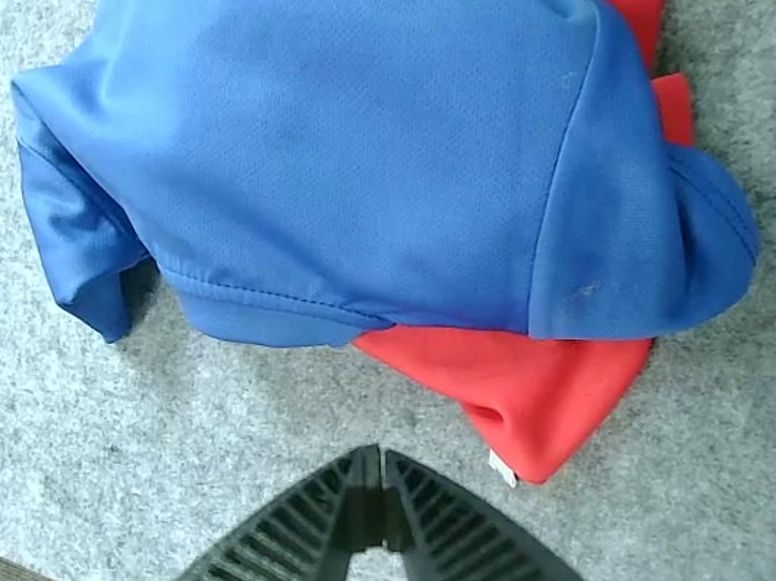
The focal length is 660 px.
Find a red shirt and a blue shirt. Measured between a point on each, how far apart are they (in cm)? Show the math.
Red shirt: at (536, 390), depth ≈ 23.5 cm
Blue shirt: at (377, 163), depth ≈ 19.8 cm
Offset across the image ≈ 8.9 cm
Depth offset = 23.5 − 19.8 = 3.7 cm
Total distance = √(offset across the image² + depth offset²) = √(8.9² + 3.7²) = 9.6 cm
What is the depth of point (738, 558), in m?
0.24
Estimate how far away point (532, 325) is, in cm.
22.4
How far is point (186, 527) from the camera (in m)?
0.32
